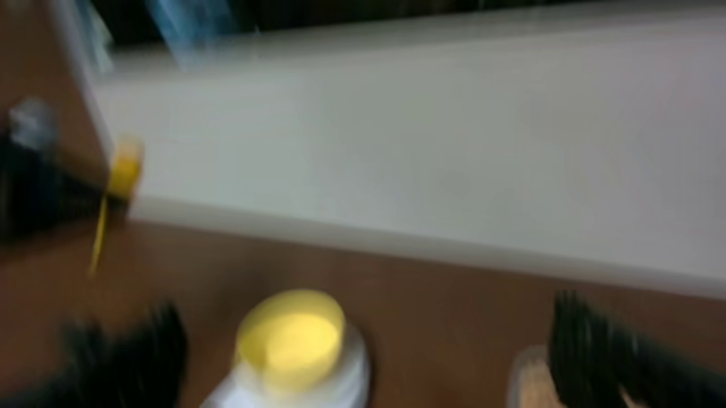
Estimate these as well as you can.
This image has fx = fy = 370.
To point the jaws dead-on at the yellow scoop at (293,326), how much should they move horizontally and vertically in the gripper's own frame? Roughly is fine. The alignment correction needed for the yellow scoop at (293,326) in the gripper's own frame is 8 cm to the left and 25 cm down.
